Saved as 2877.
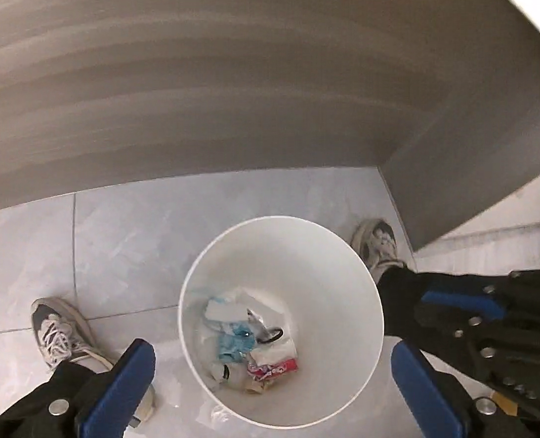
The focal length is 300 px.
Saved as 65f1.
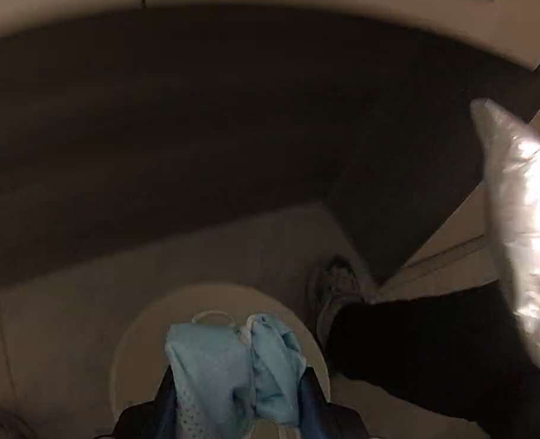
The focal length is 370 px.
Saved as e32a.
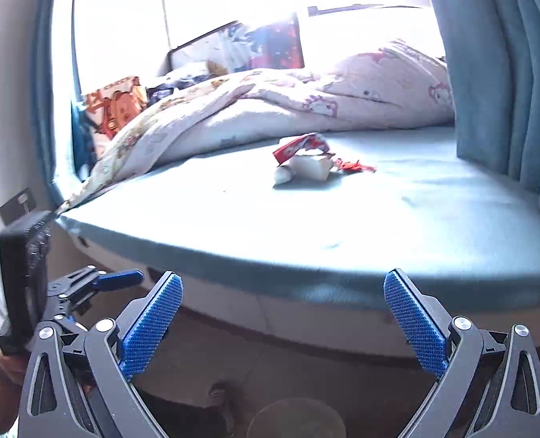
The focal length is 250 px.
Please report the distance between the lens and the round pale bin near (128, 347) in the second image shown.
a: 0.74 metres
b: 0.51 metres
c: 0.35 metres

c

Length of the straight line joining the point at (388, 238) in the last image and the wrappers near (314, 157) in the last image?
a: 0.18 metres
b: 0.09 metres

a

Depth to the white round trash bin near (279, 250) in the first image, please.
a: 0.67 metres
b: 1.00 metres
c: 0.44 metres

c

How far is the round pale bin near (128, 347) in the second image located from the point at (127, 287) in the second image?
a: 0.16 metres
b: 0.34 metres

b

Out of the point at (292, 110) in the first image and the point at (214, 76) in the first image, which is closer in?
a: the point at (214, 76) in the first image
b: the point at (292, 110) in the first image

a

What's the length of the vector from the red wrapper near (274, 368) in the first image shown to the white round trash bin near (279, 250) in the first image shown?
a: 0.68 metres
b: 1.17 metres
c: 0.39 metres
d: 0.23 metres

d

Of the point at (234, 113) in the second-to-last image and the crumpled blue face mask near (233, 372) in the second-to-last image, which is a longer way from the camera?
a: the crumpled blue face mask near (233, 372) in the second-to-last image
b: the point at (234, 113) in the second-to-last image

b

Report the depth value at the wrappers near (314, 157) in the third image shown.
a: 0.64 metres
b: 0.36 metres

b

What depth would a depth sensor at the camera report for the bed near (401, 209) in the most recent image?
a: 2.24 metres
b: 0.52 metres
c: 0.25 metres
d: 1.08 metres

c

